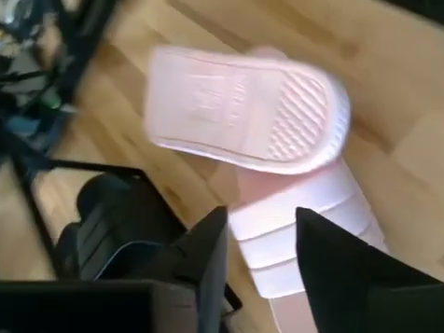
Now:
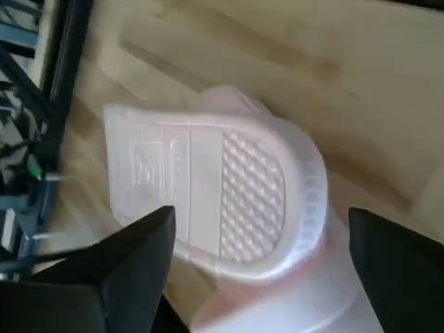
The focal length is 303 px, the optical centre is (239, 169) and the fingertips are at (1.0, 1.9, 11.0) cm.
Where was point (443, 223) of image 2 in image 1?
[412, 162]
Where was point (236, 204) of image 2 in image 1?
[287, 121]
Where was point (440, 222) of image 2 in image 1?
[411, 161]
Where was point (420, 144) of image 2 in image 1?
[406, 109]
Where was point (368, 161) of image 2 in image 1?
[369, 118]
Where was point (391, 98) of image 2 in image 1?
[393, 77]
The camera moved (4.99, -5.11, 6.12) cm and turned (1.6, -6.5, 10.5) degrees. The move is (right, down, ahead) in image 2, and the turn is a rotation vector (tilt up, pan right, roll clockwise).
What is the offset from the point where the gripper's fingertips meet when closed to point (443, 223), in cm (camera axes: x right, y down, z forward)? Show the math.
Match in image 1: (412, 162)
Lens distortion: small
Corrected for the turn = (412, 162) rotated by (-1.6, 6.5, -10.5) degrees = (457, 133)
Shift in y = 133 − 223 = -90 px
Pixels from centre = 133 − 169 = -36 px
Depth = (focal length × move down − pixels from centre × move ahead) ÷ shift = (303 × (-5.11) − (-36) × 6.12) ÷ (-90) = (-1548.33 − (-220.32)) ÷ (-90) = -1328.01 ÷ (-90) = 14.8 cm
Right of the camera = (x − centre x) × depth ÷ focal length = (443 − 239) × 14.8 ÷ 303 = 10.0 cm
Down from the camera = (y − centre y) × depth ÷ focal length = (223 − 169) × 14.8 ÷ 303 = 2.6 cm
From the fingertips = (right, down, depth) − fingertips = (10.0, 2.6, 14.8) − (1.0, 1.9, 11.0) = (9.0, 0.7, 3.8) cm
Between the fingers? no
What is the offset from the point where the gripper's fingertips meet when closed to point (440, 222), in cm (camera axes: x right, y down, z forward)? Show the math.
Match in image 1: (411, 161)
Lens distortion: small
Corrected for the turn = (411, 161) rotated by (-1.6, 6.5, -10.5) degrees = (455, 132)
Shift in y = 132 − 222 = -90 px
Pixels from centre = 132 − 169 = -37 px
Depth = (focal length × move down − pixels from centre × move ahead) ÷ shift = (303 × (-5.11) − (-37) × 6.12) ÷ (-90) = (-1548.33 − (-226.44)) ÷ (-90) = -1321.89 ÷ (-90) = 14.7 cm
Right of the camera ≈ 9.9 cm
Down from the camera ≈ 2.6 cm
From the fingertips = (right, down, depth) − fingertips = (9.9, 2.6, 14.7) − (1.0, 1.9, 11.0) = (8.9, 0.7, 3.7) cm
Between the fingers? no
